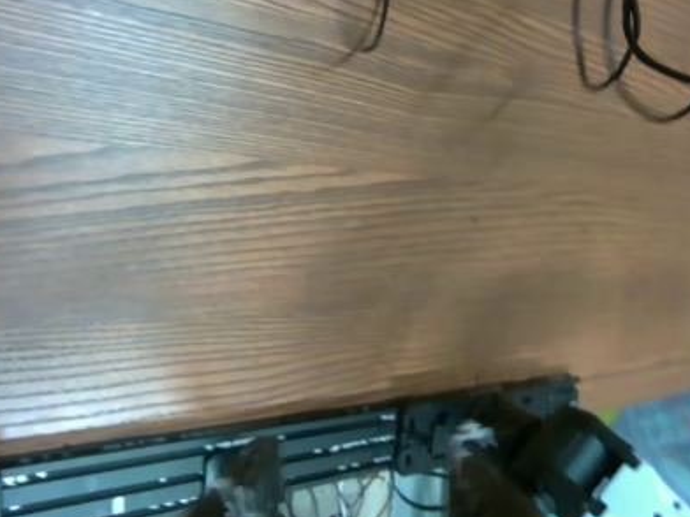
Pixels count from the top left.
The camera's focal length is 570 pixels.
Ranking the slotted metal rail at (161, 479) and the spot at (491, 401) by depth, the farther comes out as the spot at (491, 401).
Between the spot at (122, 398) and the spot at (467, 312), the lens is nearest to the spot at (122, 398).
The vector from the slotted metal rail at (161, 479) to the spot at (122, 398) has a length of 6.5 cm.
